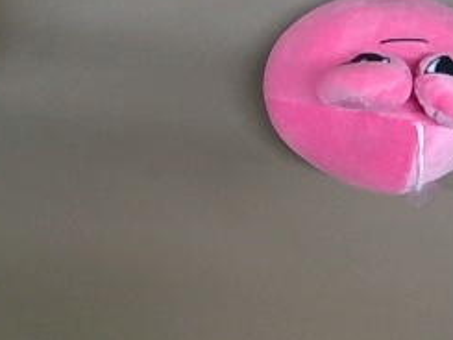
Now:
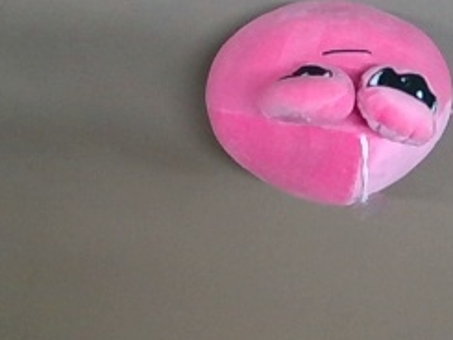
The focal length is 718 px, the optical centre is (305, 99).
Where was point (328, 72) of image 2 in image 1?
[385, 59]
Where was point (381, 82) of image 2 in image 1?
[439, 69]
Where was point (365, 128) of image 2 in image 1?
[421, 115]
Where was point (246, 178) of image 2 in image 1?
[301, 168]
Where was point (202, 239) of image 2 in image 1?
[257, 227]
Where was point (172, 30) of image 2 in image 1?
[231, 21]
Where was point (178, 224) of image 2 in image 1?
[233, 212]
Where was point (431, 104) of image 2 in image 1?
out of view
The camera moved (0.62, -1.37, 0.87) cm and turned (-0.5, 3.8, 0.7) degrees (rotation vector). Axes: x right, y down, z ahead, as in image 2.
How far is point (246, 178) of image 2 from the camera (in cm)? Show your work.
Same point in image 1: (301, 168)
Lens distortion: small
With the camera's turn undone = (301, 168) rotated by (0.5, -3.8, -0.7) degrees = (254, 162)
Shift in y = 162 - 178 = -16 px
Pixels from centre = 162 - 99 = 63 px
Depth = (focal length * move down - pixels from centre * move ahead) / shift = (718 * (-1.37) - 63 * 0.87) / (-16) = (-983.66 - 54.81) / (-16) = -1038.47 / (-16) = 64.9 cm
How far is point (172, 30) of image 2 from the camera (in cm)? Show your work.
Same point in image 1: (231, 21)
Lens distortion: small
With the camera's turn undone = (231, 21) rotated by (0.5, -3.8, -0.7) degrees = (181, 15)
Shift in y = 15 - 30 = -15 px
Pixels from centre = 15 - 99 = -84 px
Depth = (focal length * move down - pixels from centre * move ahead) / shift = (718 * (-1.37) - (-84) * 0.87) / (-15) = (-983.66 - (-73.08)) / (-15) = -910.58 / (-15) = 60.7 cm
